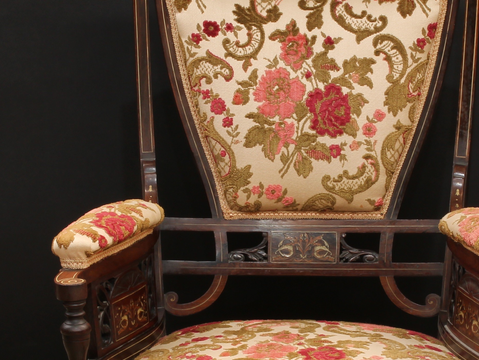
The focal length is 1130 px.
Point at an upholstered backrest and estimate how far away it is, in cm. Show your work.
Position in the image: (305, 90)
Endpoints: (182, 85), (428, 90)
Size in pixels = √((428 − 182)² + (90 − 85)²) = 246 px
True size ≈ 38.6 cm
Distance = focal length × true size ÷ size in pixels = 1130 × 38.6 ÷ 246 = 177.3 cm
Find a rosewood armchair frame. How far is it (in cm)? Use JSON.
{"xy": [141, 303], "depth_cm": 175.4}
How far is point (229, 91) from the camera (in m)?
1.771
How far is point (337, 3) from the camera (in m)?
1.739
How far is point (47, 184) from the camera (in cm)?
209.3
